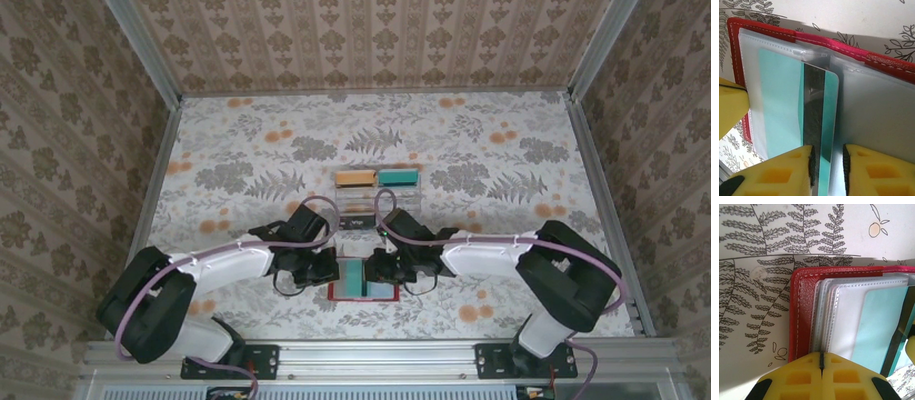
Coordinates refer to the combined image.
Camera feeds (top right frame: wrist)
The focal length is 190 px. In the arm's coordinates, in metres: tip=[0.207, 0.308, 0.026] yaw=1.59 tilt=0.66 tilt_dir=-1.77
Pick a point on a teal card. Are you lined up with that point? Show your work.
Teal card: pixel (780, 101)
Where the gripper would land if lowered vertically: (829, 153)
Offset right in the image ≈ -0.036 m
Offset up in the image ≈ 0.020 m
Image right, in the arm's axes = (cos(yaw), sin(yaw)) = (cos(1.59), sin(1.59)) = (-0.019, 1.000)
Image up, in the arm's axes = (-sin(yaw), cos(yaw)) = (-1.000, -0.019)
Move = offset right * image right + offset up * image up = -0.036 * (-0.019, 1.000) + 0.020 * (-1.000, -0.019) = (-0.019, -0.036) m
Goal = tip + move = (0.207, 0.308) + (-0.019, -0.036) = (0.188, 0.272) m
Length of the move = sqrt((-0.019)^2 + (-0.036)^2) = 0.041 m
Lined up (within 0.02 m)? 0.041 >= 0.02, so no
